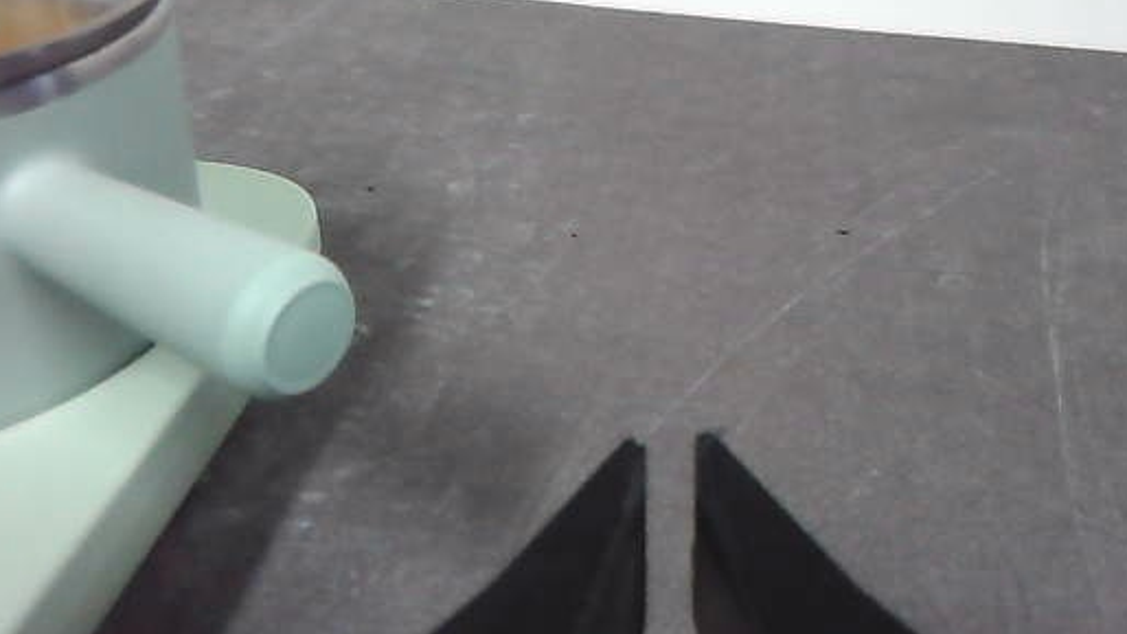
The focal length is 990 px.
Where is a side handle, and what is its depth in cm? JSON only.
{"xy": [169, 281], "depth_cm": 20.4}
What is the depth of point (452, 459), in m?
0.33
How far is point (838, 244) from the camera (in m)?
0.46
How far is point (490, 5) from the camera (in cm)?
70.4
